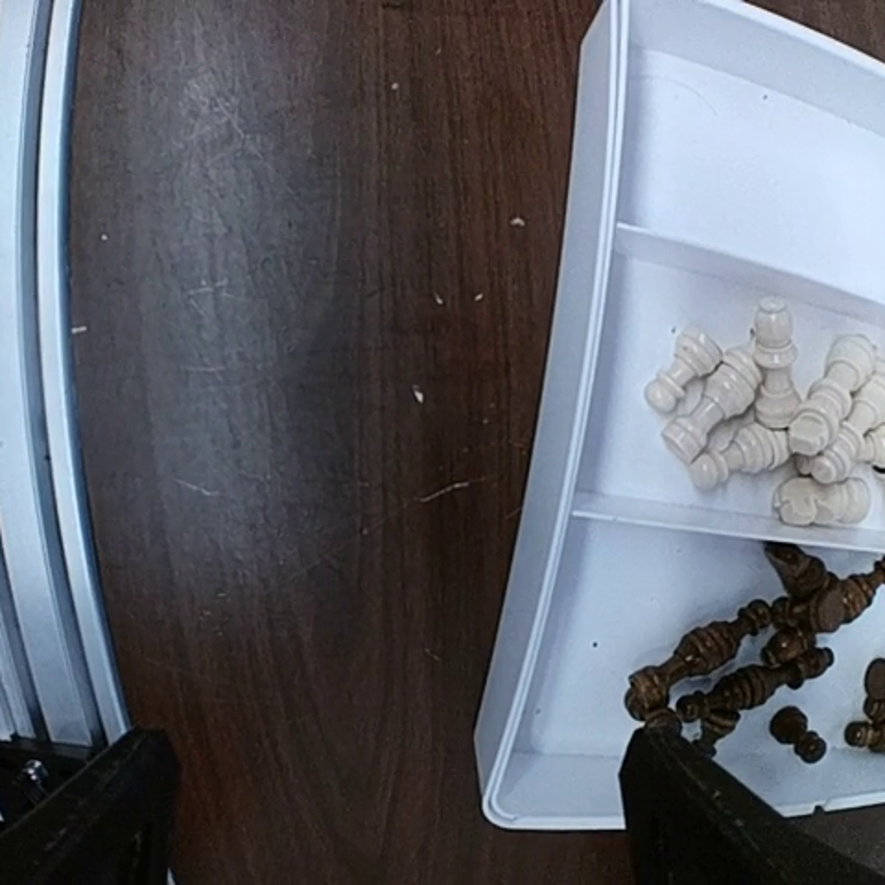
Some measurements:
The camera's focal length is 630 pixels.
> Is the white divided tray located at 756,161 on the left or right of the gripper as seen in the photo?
right
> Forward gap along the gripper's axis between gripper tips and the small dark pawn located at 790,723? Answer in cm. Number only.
7.5
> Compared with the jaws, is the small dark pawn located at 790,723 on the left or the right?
right
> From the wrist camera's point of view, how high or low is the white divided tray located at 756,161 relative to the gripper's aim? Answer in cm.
up 10.4
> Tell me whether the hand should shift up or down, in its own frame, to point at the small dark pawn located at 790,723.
down
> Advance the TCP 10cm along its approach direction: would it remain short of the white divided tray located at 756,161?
yes
